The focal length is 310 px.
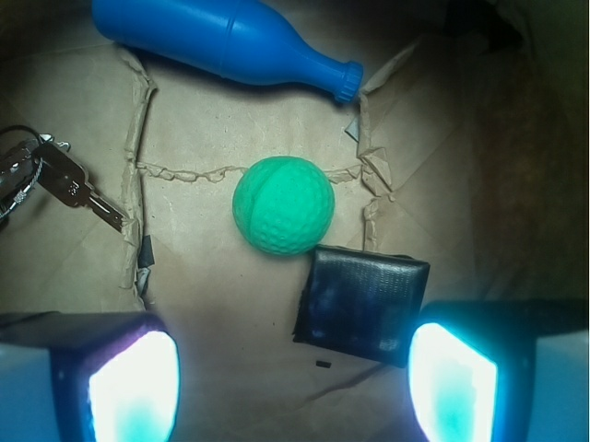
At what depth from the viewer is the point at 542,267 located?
0.122 meters

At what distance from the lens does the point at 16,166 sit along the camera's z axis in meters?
0.129

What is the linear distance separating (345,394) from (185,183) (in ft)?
0.416

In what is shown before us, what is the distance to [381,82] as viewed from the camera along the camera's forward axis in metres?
0.137

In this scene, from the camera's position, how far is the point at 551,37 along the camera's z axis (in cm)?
9.1

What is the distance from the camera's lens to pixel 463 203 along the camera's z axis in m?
0.146

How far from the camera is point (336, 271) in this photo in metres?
0.123

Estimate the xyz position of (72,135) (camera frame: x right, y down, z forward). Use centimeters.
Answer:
(-9.8, -4.2, 13.7)

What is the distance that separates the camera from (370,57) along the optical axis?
143 millimetres

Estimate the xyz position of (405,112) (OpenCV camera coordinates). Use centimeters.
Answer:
(6.0, -5.4, 14.4)

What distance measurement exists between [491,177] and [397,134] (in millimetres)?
50

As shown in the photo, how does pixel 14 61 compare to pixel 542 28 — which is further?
pixel 14 61

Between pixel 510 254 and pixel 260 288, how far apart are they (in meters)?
0.118

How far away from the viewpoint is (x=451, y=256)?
147mm

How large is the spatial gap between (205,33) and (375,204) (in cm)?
10.3

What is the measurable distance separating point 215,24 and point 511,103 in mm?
131

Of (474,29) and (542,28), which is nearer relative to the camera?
(542,28)

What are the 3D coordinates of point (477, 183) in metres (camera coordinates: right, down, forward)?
(0.096, -0.021, 0.145)

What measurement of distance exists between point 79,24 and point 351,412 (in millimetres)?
231

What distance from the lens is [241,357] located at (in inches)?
5.61

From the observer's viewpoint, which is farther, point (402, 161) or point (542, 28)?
point (402, 161)
